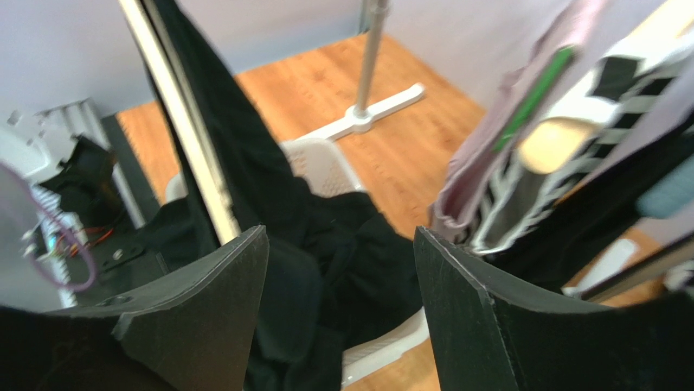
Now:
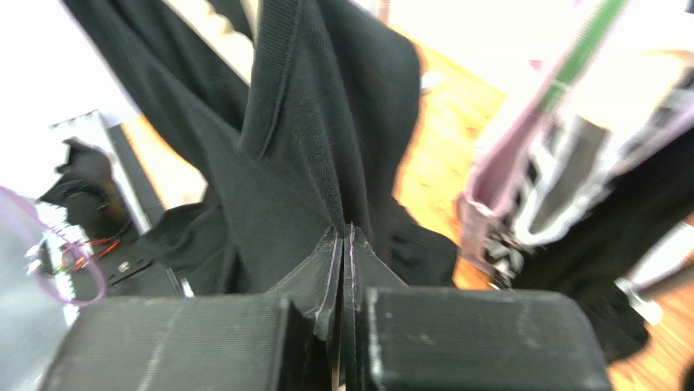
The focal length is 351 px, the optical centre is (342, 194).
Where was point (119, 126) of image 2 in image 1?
[114, 116]
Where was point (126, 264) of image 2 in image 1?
[119, 252]
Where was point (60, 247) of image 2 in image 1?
[56, 233]
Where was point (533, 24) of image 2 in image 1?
[511, 49]
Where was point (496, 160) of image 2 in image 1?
[463, 182]
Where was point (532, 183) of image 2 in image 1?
[491, 206]
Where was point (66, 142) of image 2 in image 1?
[75, 137]
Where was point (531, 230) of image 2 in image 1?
[486, 245]
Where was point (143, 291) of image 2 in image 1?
[135, 279]
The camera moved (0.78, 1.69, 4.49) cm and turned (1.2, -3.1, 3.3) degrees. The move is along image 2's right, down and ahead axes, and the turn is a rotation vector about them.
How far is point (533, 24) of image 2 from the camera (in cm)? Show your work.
Same point in image 1: (511, 49)
Lens distortion: small
With the camera's turn undone = (511, 49) rotated by (-1.2, 3.1, -3.3) degrees = (525, 44)
Disparity in y = 44 - 24 = 20 px
Pixels from centre = 44 - 194 = -150 px
Depth = (focal length * move down - pixels from centre * move ahead) / disparity = (351 * 1.69 - (-150) * 4.49) / 20 = (593.19 - (-673.5)) / 20 = 1266.69 / 20 = 63.3 cm
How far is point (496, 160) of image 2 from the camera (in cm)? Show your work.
Same point in image 1: (463, 182)
Lens distortion: small
With the camera's turn undone = (463, 182) rotated by (-1.2, 3.1, -3.3) degrees = (484, 182)
Disparity in y = 182 - 160 = 22 px
Pixels from centre = 182 - 194 = -12 px
Depth = (focal length * move down - pixels from centre * move ahead) / disparity = (351 * 1.69 - (-12) * 4.49) / 22 = (593.19 - (-53.88)) / 22 = 647.07 / 22 = 29.4 cm
